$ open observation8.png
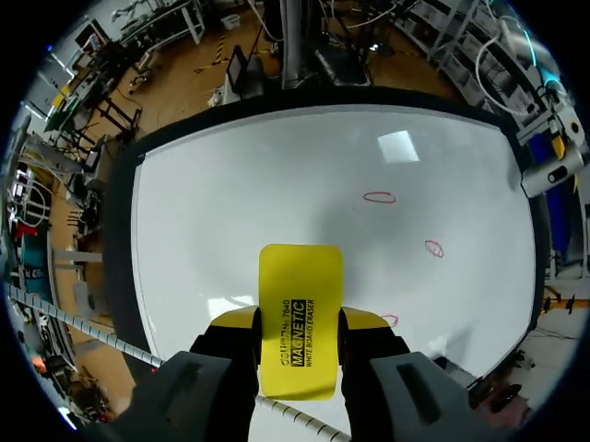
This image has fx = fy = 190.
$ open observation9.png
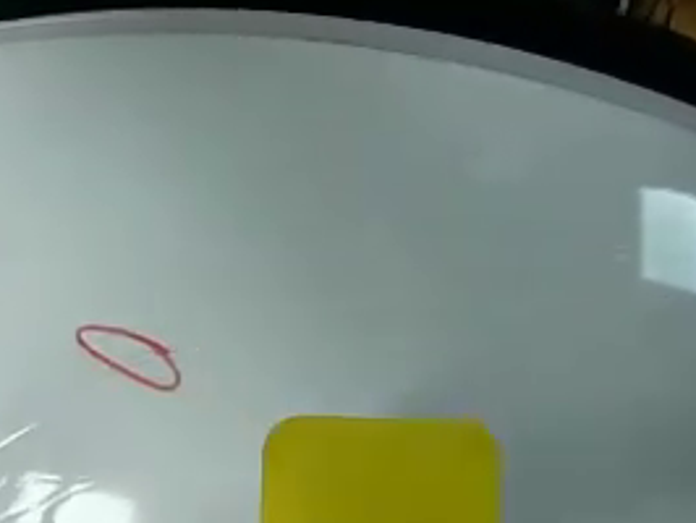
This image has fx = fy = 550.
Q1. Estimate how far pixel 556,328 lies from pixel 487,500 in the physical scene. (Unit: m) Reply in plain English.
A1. Looks like 0.101 metres.

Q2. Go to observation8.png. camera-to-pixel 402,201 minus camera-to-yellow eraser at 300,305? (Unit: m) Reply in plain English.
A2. That's about 0.137 metres.

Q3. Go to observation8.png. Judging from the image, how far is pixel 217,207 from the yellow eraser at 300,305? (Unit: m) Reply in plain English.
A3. About 0.187 metres.

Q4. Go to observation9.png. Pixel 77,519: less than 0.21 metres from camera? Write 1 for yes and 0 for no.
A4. 1

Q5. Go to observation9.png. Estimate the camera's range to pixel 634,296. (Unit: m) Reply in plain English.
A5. 0.183 metres.

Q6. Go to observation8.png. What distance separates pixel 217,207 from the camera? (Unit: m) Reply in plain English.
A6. Somewhere near 0.235 metres.

